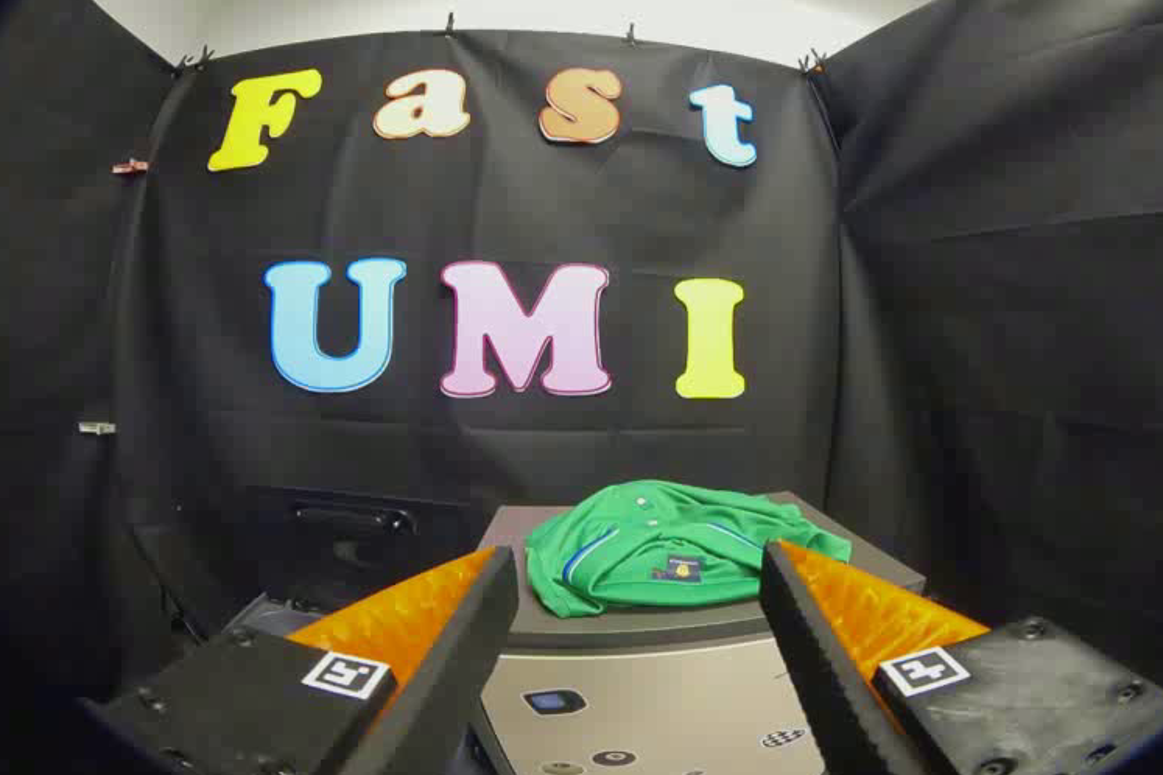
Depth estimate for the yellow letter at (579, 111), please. 108.7 cm.
